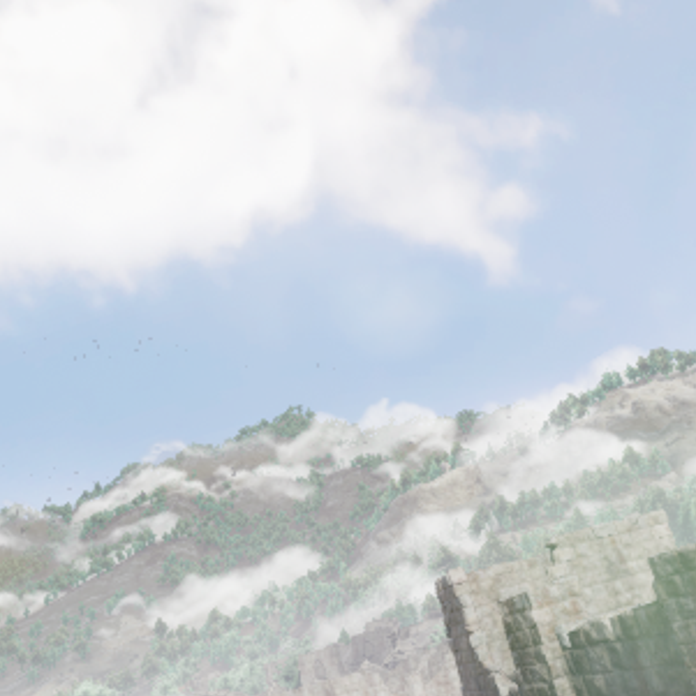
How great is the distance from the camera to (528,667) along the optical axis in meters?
14.2

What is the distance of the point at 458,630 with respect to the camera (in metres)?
24.1

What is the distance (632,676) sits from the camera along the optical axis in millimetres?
11942

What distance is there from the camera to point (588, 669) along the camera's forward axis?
13062 millimetres

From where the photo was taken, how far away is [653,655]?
37.6 ft

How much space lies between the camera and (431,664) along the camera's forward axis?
52.6 meters

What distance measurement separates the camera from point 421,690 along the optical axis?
47.7m

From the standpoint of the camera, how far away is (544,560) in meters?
26.4

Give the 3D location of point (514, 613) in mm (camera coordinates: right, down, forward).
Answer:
(3495, 5540, 14615)

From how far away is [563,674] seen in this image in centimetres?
1356
